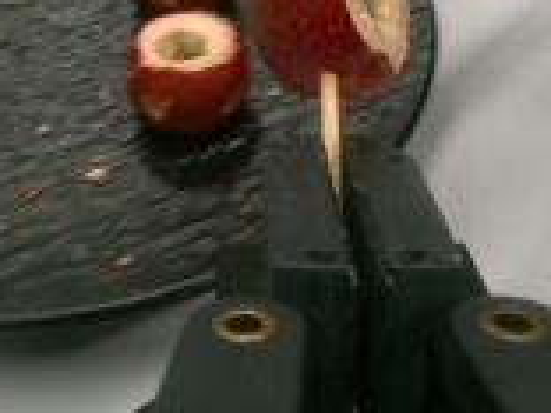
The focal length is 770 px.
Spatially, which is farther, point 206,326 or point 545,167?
point 545,167

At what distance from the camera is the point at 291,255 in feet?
0.26

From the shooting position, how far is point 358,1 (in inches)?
3.77

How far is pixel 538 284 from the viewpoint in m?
0.19

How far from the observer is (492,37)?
0.793 ft

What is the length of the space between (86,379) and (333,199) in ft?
0.30

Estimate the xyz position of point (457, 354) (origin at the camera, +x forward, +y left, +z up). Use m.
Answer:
(0.070, -0.016, -0.013)

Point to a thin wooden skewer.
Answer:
[333, 121]

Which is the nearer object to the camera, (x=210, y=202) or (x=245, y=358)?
(x=245, y=358)

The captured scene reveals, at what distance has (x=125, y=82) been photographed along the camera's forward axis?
0.20 metres

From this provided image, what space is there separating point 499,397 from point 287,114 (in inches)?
5.51

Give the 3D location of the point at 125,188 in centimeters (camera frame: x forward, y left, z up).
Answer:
(17.8, 3.5, 0.4)

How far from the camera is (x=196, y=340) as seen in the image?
0.229 ft

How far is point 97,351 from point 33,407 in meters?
0.02

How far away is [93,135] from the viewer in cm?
19.0

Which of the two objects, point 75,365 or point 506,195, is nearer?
point 75,365

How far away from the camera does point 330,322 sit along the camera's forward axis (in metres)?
0.08

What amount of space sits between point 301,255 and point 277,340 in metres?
0.01
